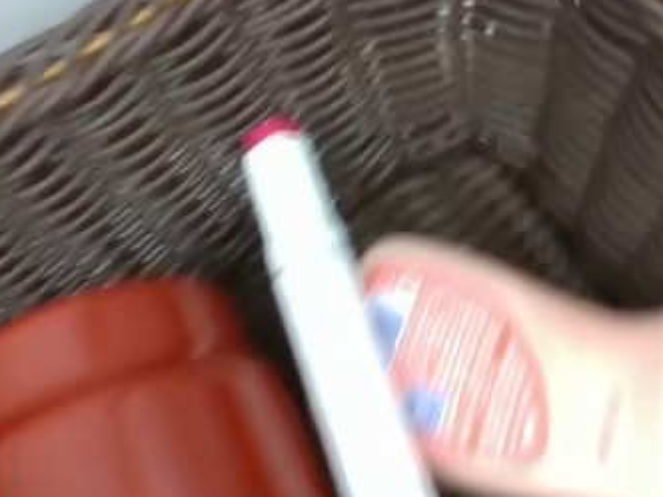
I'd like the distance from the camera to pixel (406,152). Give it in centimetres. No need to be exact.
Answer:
38
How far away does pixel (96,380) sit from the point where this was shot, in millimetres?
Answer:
279
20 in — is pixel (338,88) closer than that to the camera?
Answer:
yes
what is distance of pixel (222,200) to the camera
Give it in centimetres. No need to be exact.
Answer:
36
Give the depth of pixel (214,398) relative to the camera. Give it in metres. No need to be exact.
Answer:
0.29
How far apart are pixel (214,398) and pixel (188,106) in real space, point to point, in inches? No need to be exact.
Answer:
3
